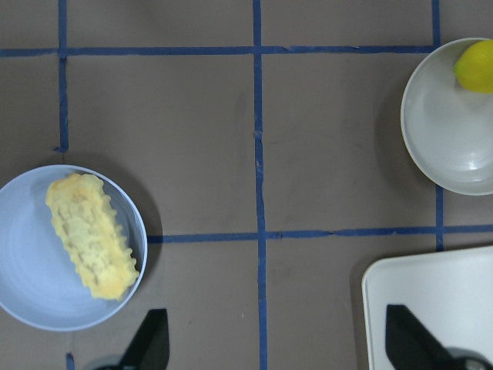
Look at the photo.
Distance from the fingertips to the bread: 32 cm.
